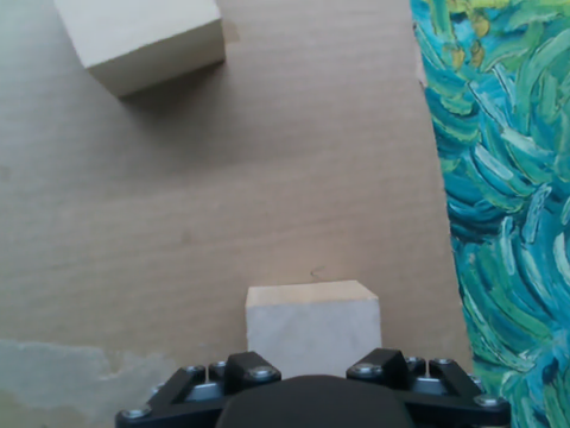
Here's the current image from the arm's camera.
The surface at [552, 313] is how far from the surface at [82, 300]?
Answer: Best guess: 26.5 centimeters.
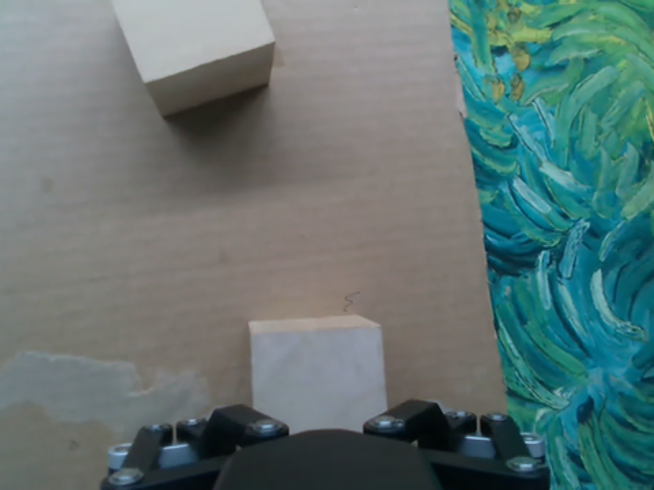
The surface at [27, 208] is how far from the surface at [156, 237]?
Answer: Best guess: 6.4 centimeters.
